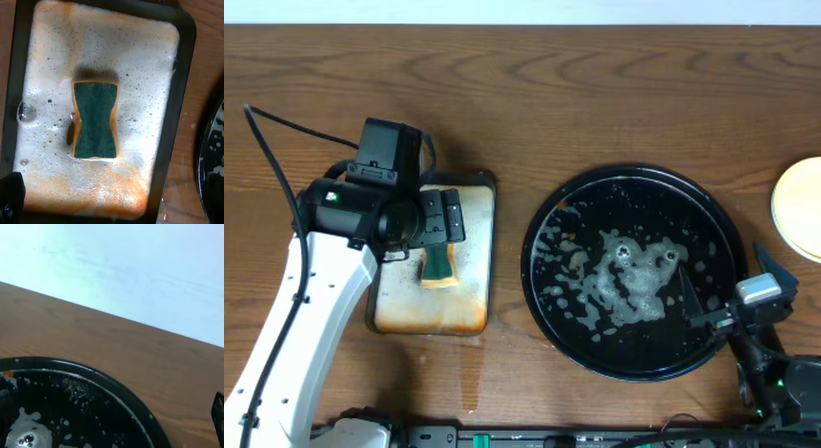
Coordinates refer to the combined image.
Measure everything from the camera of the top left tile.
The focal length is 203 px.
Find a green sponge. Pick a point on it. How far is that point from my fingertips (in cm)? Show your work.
Where the fingertips would meet: pixel (112, 183), depth ≈ 9.5 cm
Green sponge: pixel (94, 120), depth ≈ 22.7 cm
Forward = object depth − fingertip depth = 22.7 − 9.5 = 13.2 cm
Right of the fingertips ≈ -2.1 cm
Down from the fingertips ≈ -2.5 cm
Distance = √(forward² + right² + down²) = √(13.2² + (-2.1)² + (-2.5)²) = 13.6 cm
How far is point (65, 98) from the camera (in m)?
0.244
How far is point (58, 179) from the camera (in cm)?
25.5
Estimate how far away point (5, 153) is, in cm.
24.4
